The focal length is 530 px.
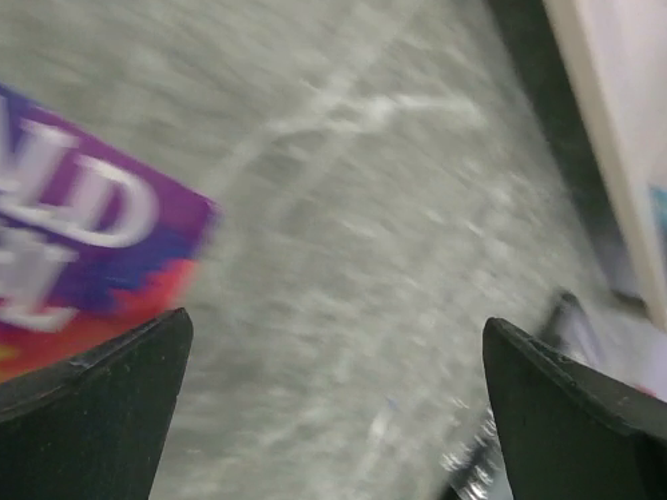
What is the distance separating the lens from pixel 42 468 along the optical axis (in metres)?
0.08

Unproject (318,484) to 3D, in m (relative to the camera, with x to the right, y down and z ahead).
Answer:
(-0.008, 0.131, 0.287)

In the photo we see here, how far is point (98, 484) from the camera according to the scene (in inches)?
3.88

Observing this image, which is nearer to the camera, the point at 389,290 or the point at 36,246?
the point at 36,246

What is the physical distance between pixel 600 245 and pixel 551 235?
0.12 meters

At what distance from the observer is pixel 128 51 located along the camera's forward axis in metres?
0.17

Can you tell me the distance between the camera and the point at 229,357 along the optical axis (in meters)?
0.23

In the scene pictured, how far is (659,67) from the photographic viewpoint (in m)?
0.33

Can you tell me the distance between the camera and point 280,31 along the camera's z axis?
0.691ft

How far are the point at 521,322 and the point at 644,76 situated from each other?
19.9 cm

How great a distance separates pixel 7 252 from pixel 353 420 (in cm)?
20.7

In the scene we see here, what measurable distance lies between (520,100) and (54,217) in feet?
0.97

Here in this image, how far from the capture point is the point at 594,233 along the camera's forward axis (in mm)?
483

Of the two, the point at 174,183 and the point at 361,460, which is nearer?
the point at 174,183

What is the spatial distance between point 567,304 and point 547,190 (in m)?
0.11

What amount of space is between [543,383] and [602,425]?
0.02 metres

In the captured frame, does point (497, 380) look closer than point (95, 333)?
Yes

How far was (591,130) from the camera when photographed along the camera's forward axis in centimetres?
31.4

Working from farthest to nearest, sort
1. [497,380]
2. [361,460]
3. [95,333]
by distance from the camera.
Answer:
[361,460], [95,333], [497,380]

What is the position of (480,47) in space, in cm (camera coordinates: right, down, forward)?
(8.6, -11.8, 30.3)

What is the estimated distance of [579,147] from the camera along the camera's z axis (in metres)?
0.42

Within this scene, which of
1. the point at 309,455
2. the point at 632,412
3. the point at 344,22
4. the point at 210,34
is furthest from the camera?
the point at 309,455

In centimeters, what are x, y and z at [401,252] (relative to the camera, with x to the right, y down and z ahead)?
(3.8, 0.1, 29.3)
